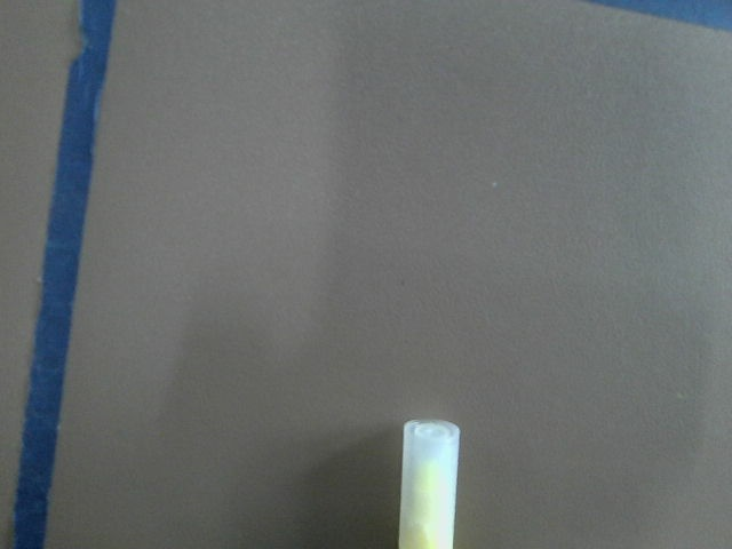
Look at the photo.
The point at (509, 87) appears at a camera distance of one hundred forty-eight millimetres.
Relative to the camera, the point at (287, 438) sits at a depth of one hundred fifty-five millimetres.
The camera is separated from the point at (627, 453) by one hundred fifty-eight millimetres.
